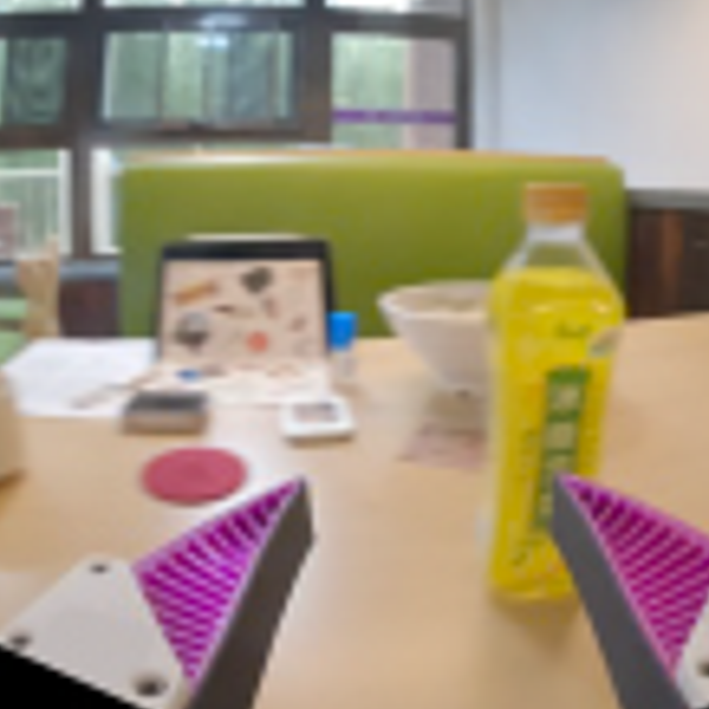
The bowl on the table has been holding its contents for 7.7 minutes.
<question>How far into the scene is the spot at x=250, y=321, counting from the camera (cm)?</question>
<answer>77.6</answer>
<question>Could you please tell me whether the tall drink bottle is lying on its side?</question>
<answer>No, the bottle is standing upright.</answer>
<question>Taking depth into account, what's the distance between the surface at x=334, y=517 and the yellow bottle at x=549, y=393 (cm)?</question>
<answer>21.1</answer>
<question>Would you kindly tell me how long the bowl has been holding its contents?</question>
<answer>The bowl has been holding its contents for 7.7 minutes.</answer>
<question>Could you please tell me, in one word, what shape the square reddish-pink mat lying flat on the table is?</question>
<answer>Round.</answer>
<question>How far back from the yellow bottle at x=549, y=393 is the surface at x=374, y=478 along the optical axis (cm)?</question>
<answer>20.8</answer>
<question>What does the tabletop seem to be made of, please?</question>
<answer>The tabletop seems to be made of wood or a wood-look laminate.</answer>
